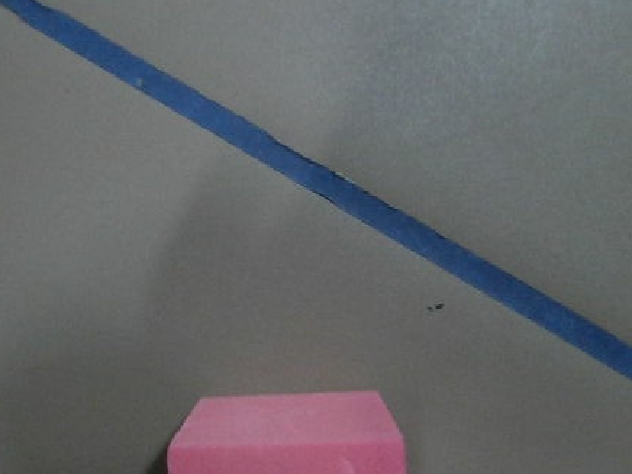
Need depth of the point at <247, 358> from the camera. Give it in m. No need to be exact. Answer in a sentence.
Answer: The range from the camera to the point at <247, 358> is 0.23 meters.
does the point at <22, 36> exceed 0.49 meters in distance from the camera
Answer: no
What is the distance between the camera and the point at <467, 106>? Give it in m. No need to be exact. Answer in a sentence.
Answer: The camera sees the point at <467, 106> at a depth of 0.23 meters.
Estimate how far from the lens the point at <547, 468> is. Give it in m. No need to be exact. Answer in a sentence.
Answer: In camera coordinates, the point at <547, 468> has a depth of 0.23 meters.
